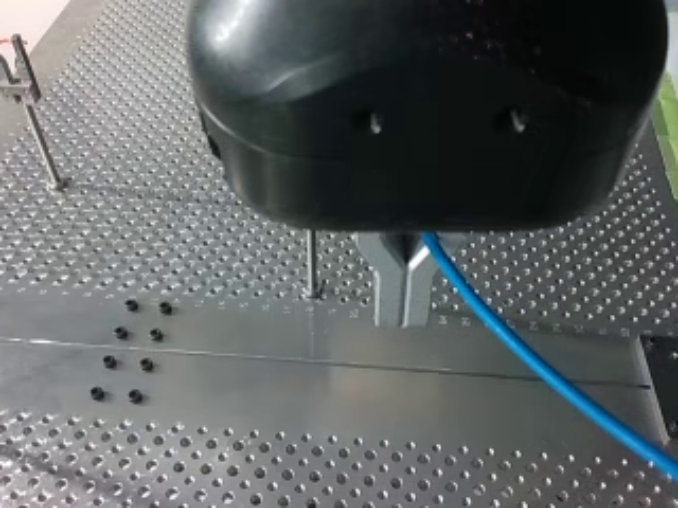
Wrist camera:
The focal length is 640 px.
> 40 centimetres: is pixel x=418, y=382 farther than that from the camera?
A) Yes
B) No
A
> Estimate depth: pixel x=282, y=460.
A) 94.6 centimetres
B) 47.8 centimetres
B
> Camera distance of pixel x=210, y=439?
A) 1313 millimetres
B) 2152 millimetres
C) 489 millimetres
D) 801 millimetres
C
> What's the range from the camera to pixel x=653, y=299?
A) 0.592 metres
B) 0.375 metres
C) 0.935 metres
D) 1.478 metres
A
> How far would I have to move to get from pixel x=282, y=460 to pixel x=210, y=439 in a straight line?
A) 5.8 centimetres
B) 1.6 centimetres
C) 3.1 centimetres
A
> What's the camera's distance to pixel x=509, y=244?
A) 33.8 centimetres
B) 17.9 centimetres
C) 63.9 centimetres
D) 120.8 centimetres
C
